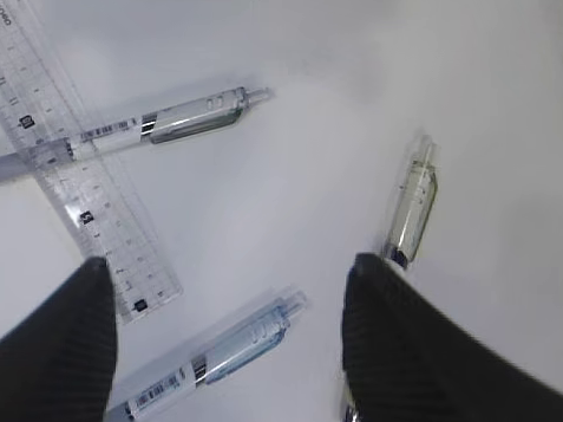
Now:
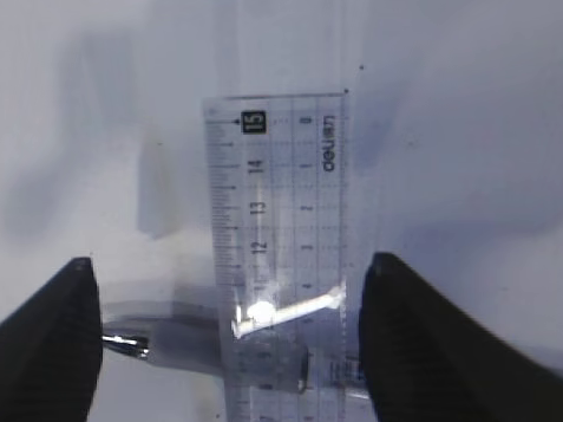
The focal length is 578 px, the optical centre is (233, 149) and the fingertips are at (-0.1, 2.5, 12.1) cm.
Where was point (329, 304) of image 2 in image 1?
[54, 96]
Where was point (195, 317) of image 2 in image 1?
[4, 155]
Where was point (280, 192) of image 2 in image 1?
out of view
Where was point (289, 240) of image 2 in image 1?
[13, 69]
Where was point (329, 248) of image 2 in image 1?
[35, 64]
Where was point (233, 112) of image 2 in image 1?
out of view
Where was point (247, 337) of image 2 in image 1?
[24, 135]
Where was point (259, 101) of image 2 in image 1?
out of view
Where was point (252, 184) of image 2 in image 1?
out of view
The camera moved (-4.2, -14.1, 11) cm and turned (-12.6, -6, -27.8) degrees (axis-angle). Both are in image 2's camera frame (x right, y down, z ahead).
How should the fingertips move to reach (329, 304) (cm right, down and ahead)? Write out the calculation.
In image 1: (54, 96)
Lens distortion: small
Without the rotation = (54, 96) rotated by (12.6, 6, 27.8) degrees = (185, -97)
Disparity in y = -97 - 304 = -401 px
Pixels from centre = -97 - 149 = -246 px
Depth = (focal length · move down - pixels from centre · move ahead) / disparity = (578 · (-14.1) - (-246) · 11) / (-401) = (-8149.8 - (-2706)) / (-401) = -5443.8 / (-401) = 13.6 cm
Right of the camera = (x - centre x) · depth / focal length = (329 - 233) · 13.6 / 578 = 2.3 cm
Down from the camera = (y - centre y) · depth / focal length = (304 - 149) · 13.6 / 578 = 3.6 cm
Offset = (right, down, depth) - fingertips = (2.3, 3.6, 13.6) - (-0.1, 2.5, 12.1) = (2.4, 1.1, 1.5) cm
If I closed now, would that point be between the fingertips? maybe
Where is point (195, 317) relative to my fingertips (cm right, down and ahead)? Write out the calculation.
In image 1: (4, 155)
Lens distortion: small
Without the rotation = (4, 155) rotated by (12.6, 6, 27.8) degrees = (116, -62)
Disparity in y = -62 - 317 = -379 px
Pixels from centre = -62 - 149 = -211 px
Depth = (focal length · move down - pixels from centre · move ahead) / disparity = (578 · (-14.1) - (-211) · 11) / (-379) = (-8149.8 - (-2321)) / (-379) = -5828.8 / (-379) = 15.4 cm
Right of the camera = (x - centre x) · depth / focal length = (195 - 233) · 15.4 / 578 = -1.0 cm
Down from the camera = (y - centre y) · depth / focal length = (317 - 149) · 15.4 / 578 = 4.5 cm
Offset = (right, down, depth) - fingertips = (-1.0, 4.5, 15.4) - (-0.1, 2.5, 12.1) = (-0.9, 2.0, 3.3) cm
If I closed now, would that point be between the fingertips? no
